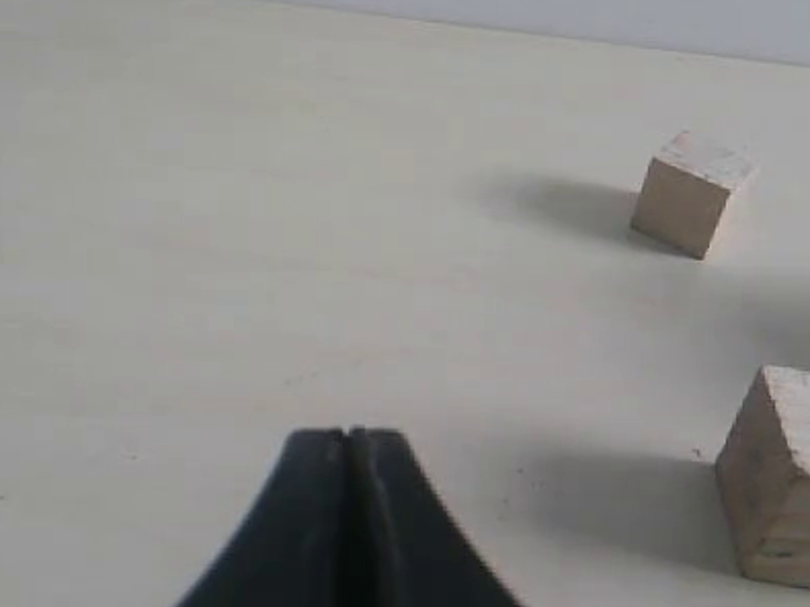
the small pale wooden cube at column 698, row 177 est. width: 4 cm
